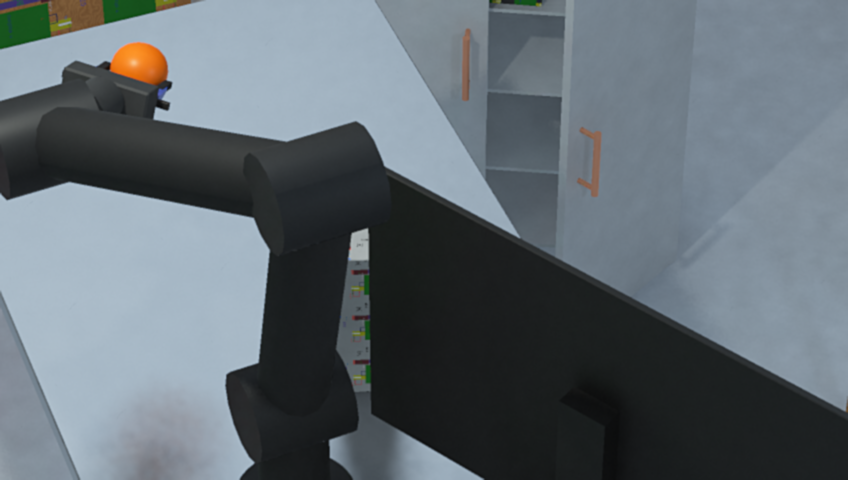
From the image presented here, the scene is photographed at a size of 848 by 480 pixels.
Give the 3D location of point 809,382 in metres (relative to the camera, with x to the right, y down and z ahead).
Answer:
(0.575, 0.212, 4.568)

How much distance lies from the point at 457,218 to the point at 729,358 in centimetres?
31.6

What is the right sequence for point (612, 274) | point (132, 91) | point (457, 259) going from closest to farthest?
point (457, 259)
point (132, 91)
point (612, 274)

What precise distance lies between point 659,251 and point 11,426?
1020 mm

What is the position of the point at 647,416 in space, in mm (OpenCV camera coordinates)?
(214, 169, 2931)

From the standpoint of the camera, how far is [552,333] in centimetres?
295.5

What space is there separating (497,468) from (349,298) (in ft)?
0.857

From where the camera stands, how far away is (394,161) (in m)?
3.641

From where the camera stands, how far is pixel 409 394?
3171 millimetres

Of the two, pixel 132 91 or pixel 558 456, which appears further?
pixel 132 91

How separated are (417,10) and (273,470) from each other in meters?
1.458

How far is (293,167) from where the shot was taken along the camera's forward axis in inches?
108.61

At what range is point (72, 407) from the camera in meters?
3.344

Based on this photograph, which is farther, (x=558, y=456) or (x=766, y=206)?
(x=766, y=206)

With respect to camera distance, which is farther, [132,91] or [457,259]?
[132,91]

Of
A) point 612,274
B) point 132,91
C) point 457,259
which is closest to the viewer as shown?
point 457,259

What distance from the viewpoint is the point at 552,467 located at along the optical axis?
10.100ft

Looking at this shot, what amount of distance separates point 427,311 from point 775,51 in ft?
7.160

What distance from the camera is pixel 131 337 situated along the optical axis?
3423mm

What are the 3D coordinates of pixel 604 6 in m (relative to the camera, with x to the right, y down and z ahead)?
(0.248, -0.321, 4.209)

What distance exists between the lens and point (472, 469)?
124.89 inches

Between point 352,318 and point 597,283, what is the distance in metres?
0.478

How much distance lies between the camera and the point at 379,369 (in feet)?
10.436
